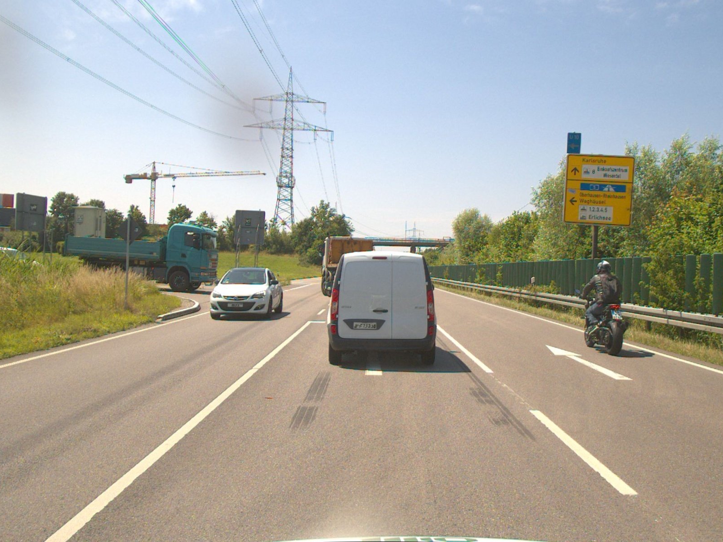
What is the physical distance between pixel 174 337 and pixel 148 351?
249 cm

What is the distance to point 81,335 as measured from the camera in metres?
15.6

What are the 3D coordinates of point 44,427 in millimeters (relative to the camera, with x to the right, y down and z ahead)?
(-2987, 1407, 6974)

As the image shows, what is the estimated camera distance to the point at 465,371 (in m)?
11.0

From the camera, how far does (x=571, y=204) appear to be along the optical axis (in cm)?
2730

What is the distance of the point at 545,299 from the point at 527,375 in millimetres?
17702

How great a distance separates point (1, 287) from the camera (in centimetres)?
1756

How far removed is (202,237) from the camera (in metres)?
38.0

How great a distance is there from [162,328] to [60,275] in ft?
21.6

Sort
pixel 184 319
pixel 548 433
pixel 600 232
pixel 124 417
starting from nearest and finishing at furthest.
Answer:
pixel 548 433 < pixel 124 417 < pixel 184 319 < pixel 600 232

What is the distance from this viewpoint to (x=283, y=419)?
7.47 meters

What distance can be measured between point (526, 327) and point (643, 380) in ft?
31.3

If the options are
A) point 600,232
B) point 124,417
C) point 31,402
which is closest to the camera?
point 124,417

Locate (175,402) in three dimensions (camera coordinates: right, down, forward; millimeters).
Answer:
(-2121, 1431, 8393)

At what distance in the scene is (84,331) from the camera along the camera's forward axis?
16312mm

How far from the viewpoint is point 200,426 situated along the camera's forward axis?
7.16 m

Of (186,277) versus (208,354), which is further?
(186,277)

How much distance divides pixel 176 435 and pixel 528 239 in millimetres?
39277

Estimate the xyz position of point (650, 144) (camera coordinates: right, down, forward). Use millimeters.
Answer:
(11510, -4789, 28691)

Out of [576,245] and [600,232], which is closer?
[600,232]

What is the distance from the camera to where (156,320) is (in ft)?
65.9

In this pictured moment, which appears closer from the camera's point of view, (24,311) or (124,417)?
(124,417)

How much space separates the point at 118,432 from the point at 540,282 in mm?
25226
